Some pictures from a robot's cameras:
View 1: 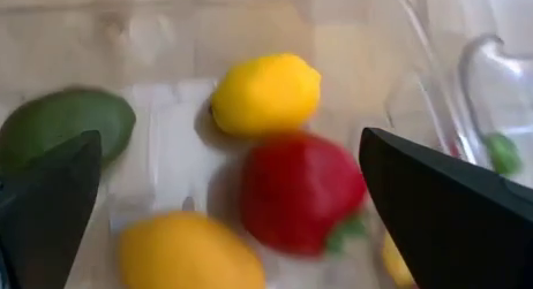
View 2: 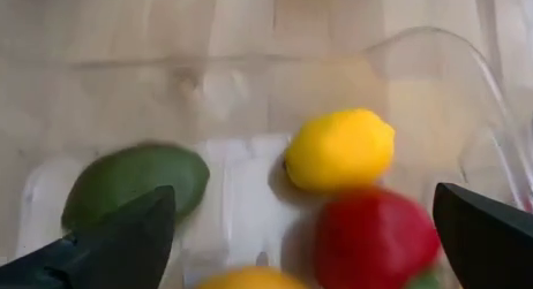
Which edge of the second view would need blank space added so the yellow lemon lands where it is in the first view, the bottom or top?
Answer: bottom
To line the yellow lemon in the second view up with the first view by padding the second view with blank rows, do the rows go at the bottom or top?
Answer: bottom
